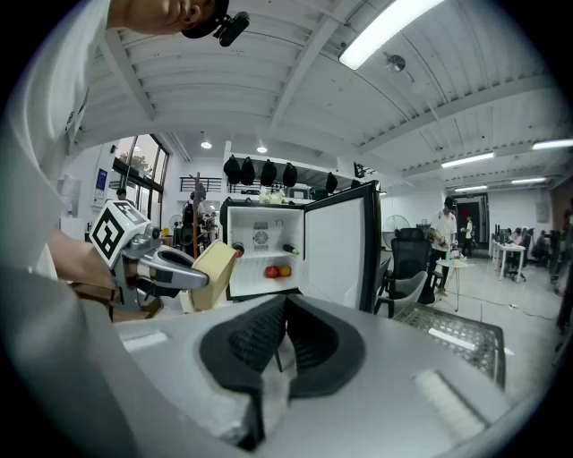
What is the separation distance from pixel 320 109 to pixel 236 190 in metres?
1.87

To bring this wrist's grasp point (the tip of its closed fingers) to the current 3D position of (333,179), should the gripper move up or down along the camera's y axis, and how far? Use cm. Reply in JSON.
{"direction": "up", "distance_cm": 66.2}

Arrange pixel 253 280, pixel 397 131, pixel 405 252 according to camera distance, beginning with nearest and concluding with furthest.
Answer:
pixel 253 280
pixel 405 252
pixel 397 131

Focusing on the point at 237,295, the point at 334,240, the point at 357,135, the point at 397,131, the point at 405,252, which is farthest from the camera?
the point at 357,135

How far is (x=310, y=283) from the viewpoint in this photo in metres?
0.62

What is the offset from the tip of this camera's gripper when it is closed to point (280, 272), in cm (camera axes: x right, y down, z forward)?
(-3.2, 22.9, 72.0)

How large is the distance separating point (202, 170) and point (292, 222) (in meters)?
6.20

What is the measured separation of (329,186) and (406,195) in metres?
4.32

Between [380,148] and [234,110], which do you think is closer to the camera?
[234,110]

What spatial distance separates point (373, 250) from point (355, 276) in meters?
0.10

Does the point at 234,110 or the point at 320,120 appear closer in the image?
the point at 234,110

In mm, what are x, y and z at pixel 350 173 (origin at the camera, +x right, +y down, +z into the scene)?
(1371, -1180, 2639)

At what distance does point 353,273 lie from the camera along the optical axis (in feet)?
1.20

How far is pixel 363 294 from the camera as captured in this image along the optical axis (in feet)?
1.04

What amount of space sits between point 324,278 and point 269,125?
244.4cm

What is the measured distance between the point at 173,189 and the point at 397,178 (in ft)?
27.93

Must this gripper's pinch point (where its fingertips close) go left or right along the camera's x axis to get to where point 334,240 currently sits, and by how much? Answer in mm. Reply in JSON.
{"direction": "right", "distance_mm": 176}

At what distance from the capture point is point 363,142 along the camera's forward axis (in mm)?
2481

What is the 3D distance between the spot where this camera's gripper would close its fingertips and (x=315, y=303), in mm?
33

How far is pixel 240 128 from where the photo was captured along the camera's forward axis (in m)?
1.80

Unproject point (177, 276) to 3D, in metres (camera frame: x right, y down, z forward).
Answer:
(-0.150, 0.068, 0.150)

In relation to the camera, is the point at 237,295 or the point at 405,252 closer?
the point at 237,295

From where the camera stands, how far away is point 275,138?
2.09 m

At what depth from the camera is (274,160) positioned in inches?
53.57

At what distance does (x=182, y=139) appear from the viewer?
3753mm

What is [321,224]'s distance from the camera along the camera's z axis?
1.777 ft

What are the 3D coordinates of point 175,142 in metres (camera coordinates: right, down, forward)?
(-4.396, -3.352, 3.871)
